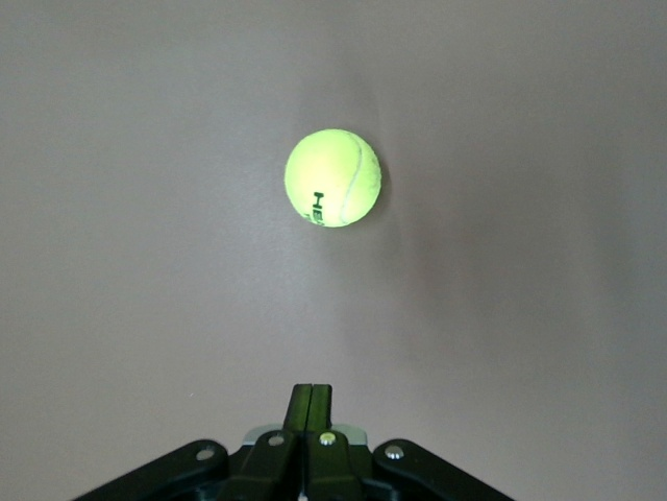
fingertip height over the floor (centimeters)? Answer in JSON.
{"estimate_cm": 16}
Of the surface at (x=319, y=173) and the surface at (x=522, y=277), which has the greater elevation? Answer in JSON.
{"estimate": "surface at (x=319, y=173)"}
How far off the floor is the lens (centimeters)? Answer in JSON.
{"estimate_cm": 32}
